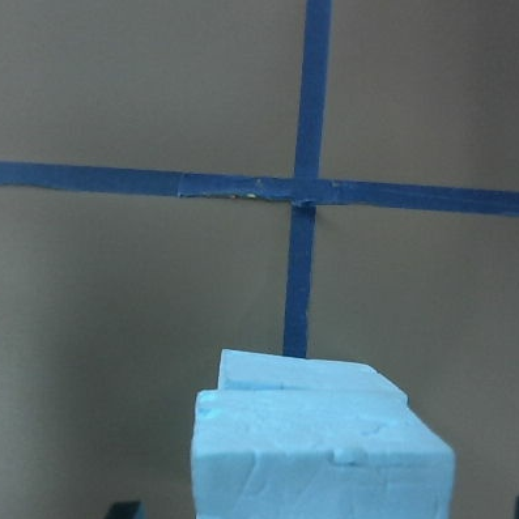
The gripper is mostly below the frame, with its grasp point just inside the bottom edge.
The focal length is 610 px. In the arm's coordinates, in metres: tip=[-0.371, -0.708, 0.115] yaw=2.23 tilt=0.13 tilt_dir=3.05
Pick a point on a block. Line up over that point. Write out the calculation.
Block: pixel (322, 488)
Where the gripper would land: (318, 496)
Error right in the image ≈ 0.001 m
Error up in the image ≈ 0.003 m
Image right, in the arm's axes = (cos(yaw), sin(yaw)) = (cos(2.23), sin(2.23)) = (-0.612, 0.790)
Image up, in the arm's axes = (-sin(yaw), cos(yaw)) = (-0.790, -0.612)
Move = error right × image right + error up × image up = 0.001 × (-0.612, 0.790) + 0.003 × (-0.790, -0.612) = (-0.003, -0.001) m
Goal = tip + move = (-0.371, -0.708) + (-0.003, -0.001) = (-0.374, -0.709) m
Length of the move = √((-0.003)² + (-0.001)²) = 0.003 m
Already lined up (within 0.02 m)? 0.003 < 0.02, so yes
